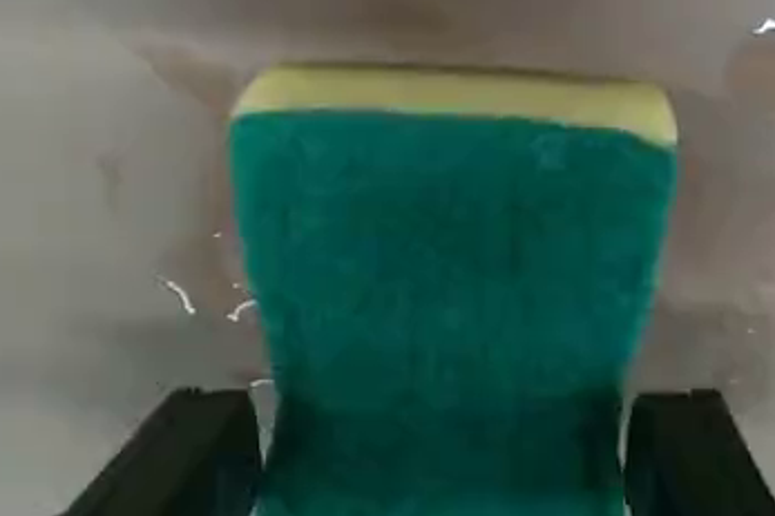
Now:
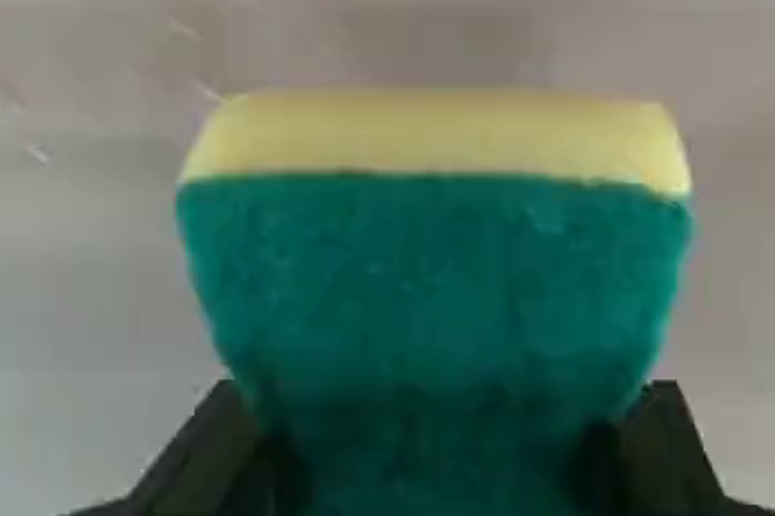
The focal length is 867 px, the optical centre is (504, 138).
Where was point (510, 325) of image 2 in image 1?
moved
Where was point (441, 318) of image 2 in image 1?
moved
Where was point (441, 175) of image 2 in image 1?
moved
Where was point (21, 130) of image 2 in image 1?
hidden
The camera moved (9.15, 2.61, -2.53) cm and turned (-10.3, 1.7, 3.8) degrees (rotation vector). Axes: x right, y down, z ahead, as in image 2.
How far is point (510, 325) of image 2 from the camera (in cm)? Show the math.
In image 1: it moved, so can't triangulate
Estimated depth ≈ 11.0 cm
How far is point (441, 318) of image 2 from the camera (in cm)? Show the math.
In image 1: it moved, so can't triangulate
Estimated depth ≈ 11.0 cm
